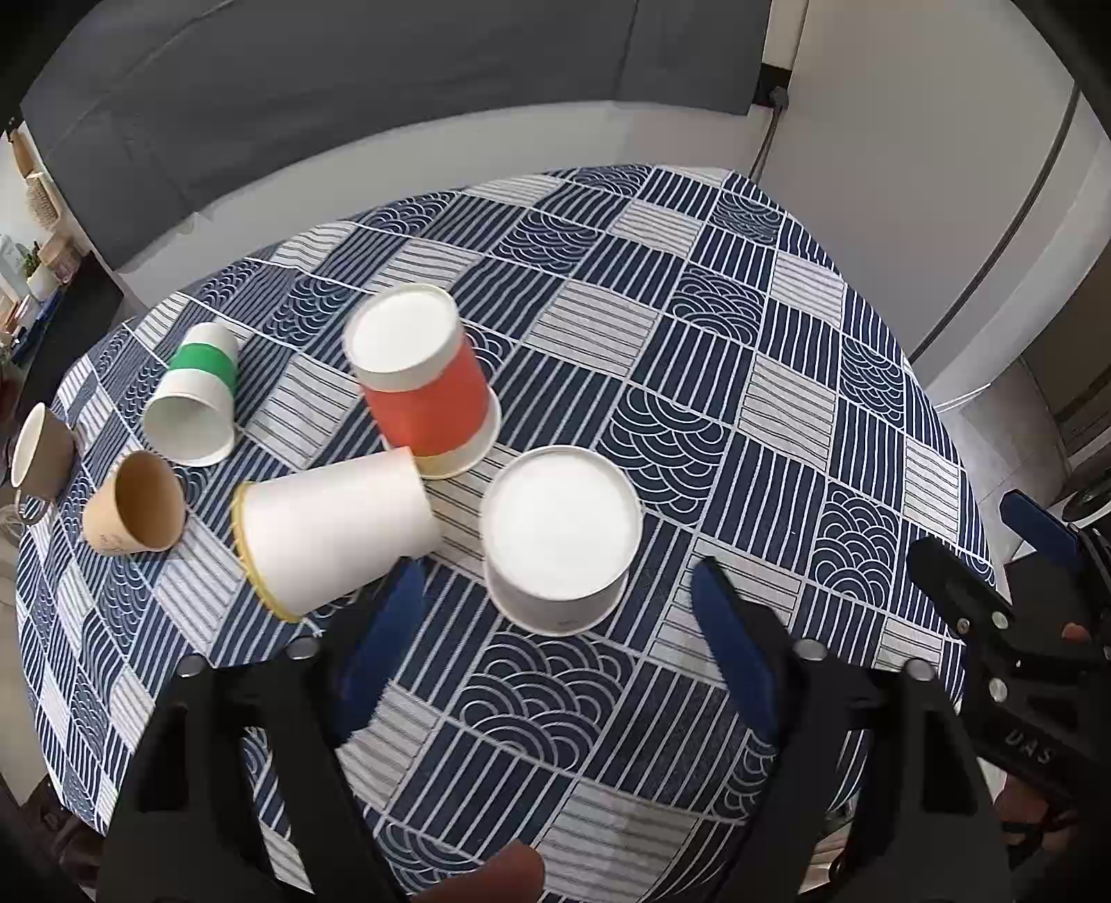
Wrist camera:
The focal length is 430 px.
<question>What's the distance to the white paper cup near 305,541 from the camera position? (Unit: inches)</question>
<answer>6.1</answer>
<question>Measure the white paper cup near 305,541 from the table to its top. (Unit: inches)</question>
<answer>2.8</answer>
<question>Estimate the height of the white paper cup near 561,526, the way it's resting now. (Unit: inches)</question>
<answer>3.4</answer>
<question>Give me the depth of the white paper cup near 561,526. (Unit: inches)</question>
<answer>5.3</answer>
